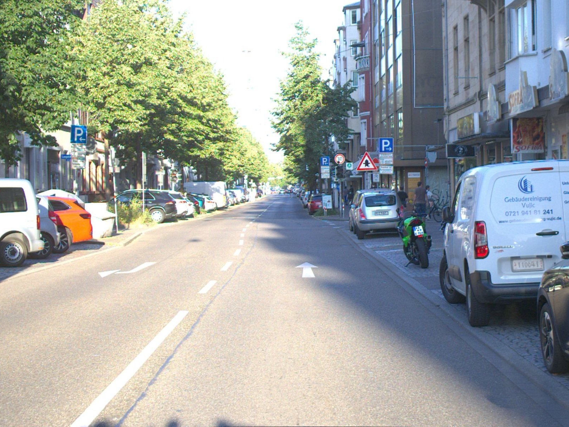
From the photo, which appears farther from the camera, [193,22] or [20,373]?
[193,22]

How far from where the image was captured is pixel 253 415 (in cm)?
853

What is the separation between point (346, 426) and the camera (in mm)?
8193

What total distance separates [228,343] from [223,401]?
11.6ft

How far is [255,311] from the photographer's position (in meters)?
16.0

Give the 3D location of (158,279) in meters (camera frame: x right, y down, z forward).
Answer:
(-2.30, 1.19, 22.28)

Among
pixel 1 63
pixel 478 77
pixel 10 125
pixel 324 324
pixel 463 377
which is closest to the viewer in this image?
pixel 463 377

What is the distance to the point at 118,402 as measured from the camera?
356 inches

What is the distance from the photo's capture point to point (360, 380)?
400 inches

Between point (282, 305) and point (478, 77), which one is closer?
point (282, 305)

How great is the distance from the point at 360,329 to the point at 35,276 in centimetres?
1072

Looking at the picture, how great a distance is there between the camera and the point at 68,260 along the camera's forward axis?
2818cm

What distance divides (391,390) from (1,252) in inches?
652

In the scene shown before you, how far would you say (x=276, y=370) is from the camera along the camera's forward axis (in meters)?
10.8

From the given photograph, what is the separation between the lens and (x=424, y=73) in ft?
228

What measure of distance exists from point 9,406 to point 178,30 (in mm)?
61124

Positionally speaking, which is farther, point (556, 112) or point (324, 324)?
point (556, 112)

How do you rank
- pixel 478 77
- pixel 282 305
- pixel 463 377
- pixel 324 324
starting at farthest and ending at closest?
pixel 478 77
pixel 282 305
pixel 324 324
pixel 463 377

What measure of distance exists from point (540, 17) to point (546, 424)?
80.7ft

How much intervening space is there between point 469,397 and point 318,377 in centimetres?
144

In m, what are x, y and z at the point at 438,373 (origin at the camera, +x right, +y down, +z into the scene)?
(1.35, 1.38, 10.62)

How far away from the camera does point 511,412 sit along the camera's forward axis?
8816mm

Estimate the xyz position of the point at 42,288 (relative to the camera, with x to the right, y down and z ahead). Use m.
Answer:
(-3.96, 1.21, 20.03)
